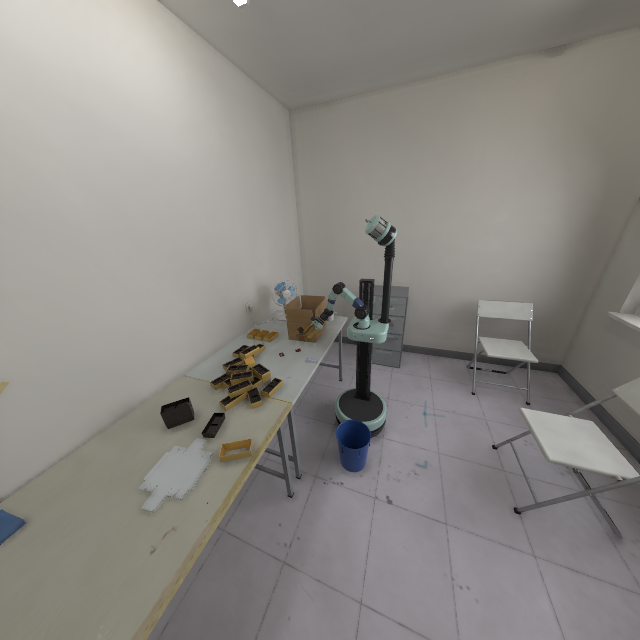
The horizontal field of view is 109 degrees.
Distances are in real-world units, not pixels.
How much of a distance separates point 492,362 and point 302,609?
9.068 ft

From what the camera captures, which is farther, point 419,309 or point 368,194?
point 419,309

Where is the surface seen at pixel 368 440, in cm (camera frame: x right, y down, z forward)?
(34.4, 85.5, 159.6)

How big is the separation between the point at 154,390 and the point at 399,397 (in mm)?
2008

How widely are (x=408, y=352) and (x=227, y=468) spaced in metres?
2.558

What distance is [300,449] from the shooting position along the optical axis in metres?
1.765

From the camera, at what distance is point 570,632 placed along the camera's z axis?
948mm

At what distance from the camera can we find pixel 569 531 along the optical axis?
124.3 centimetres

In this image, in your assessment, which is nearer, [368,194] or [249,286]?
[249,286]

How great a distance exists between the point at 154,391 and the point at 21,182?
41.95 inches

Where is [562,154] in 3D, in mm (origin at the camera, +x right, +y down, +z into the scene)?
(1958, -1337, 1815)

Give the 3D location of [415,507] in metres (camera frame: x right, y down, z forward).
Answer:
(0.586, 1.150, 1.379)

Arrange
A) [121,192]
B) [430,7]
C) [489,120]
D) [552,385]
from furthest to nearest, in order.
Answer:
[552,385]
[489,120]
[430,7]
[121,192]

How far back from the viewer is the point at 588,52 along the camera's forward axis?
1585 millimetres

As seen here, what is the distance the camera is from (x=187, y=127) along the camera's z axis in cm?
136.2

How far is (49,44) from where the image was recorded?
838 millimetres

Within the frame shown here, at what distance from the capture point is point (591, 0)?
4.180ft

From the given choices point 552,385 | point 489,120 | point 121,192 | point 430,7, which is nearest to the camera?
point 121,192

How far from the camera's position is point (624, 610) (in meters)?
0.992

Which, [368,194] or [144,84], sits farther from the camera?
[368,194]

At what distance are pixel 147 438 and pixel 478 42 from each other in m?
3.142

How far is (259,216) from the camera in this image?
2.089 m

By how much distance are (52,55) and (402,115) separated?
2315 mm
